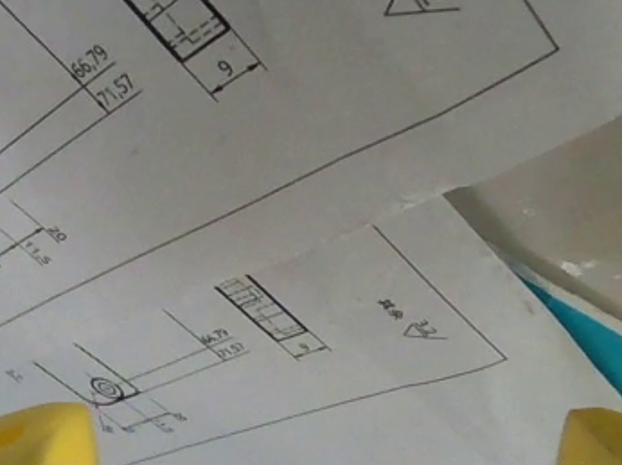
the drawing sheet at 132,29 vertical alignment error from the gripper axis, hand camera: 2.0 inches up
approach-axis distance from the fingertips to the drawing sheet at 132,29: 0.8 inches
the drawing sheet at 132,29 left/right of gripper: left
